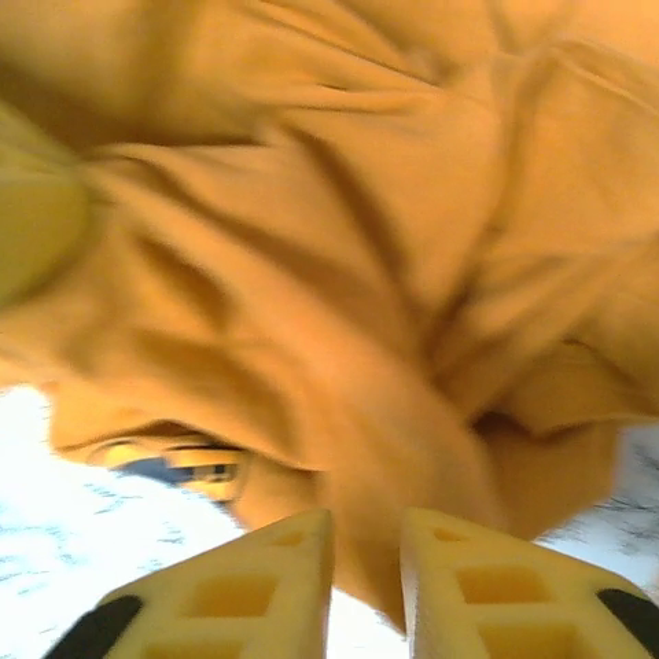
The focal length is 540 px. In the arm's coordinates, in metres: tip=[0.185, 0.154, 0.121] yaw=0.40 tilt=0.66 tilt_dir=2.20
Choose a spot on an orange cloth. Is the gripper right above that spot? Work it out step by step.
Orange cloth: pixel (422, 246)
Going straight down, the gripper lands at: (393, 507)
Gap right in the image ~ 0.010 m
Gap up in the image ~ 0.065 m
Image right, in the arm's axes = (cos(yaw), sin(yaw)) = (cos(0.40), sin(0.40)) = (0.921, 0.389)
Image up, in the arm's axes = (-sin(yaw), cos(yaw)) = (-0.389, 0.921)
Move = gap right * image right + gap up * image up = 0.010 * (0.921, 0.389) + 0.065 * (-0.389, 0.921) = (-0.016, 0.064) m
New position = tip + move = (0.185, 0.154) + (-0.016, 0.064) = (0.169, 0.218) m
Distance to move = sqrt((-0.016)**2 + 0.064**2) = 0.066 m
Lined up (within 0.02 m)? 0.066 >= 0.02, so no
